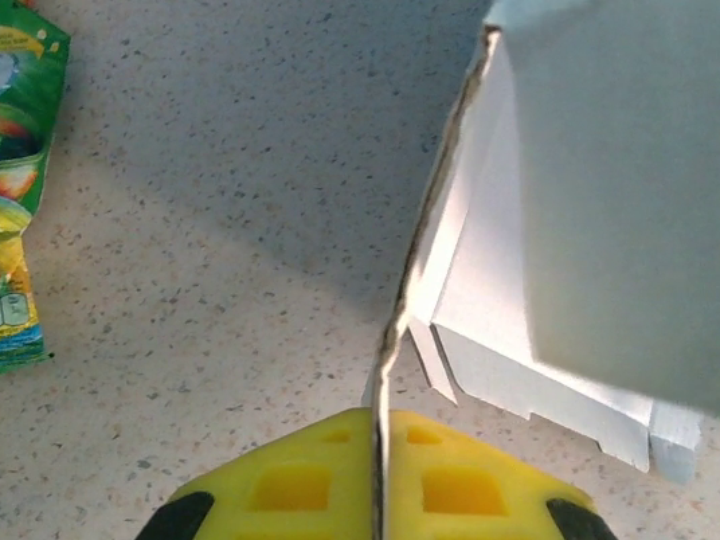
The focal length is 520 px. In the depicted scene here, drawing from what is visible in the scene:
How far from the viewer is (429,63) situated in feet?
0.952

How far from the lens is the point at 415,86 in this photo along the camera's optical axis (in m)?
0.284

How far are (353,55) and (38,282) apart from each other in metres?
0.193

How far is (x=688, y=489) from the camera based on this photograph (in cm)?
23.8

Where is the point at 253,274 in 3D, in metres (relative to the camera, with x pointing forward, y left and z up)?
(0.241, 0.049, -0.002)

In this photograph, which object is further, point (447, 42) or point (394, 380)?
point (447, 42)

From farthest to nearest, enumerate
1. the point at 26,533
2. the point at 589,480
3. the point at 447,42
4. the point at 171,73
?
1. the point at 447,42
2. the point at 171,73
3. the point at 589,480
4. the point at 26,533

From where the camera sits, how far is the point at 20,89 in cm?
22.0

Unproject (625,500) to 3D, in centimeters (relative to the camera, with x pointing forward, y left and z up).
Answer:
(23.2, -11.8, -10.3)

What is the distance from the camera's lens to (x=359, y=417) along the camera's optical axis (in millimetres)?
87

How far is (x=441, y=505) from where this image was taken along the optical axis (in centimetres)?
7.2

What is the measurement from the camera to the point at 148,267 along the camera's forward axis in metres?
0.236

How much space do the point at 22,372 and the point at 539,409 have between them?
8.70 inches

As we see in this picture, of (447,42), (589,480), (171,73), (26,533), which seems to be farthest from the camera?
(447,42)

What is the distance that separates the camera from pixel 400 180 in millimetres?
265

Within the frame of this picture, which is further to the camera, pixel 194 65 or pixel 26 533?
pixel 194 65

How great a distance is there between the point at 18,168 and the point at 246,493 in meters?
0.200

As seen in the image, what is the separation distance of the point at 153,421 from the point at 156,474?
0.82 inches

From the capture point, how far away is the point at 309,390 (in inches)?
9.03

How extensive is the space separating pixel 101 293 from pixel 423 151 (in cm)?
16.9

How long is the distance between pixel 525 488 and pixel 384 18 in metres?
0.289

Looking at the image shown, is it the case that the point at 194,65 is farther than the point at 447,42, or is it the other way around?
the point at 447,42

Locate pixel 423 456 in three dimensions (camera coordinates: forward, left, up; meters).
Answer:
(0.074, -0.009, -0.026)
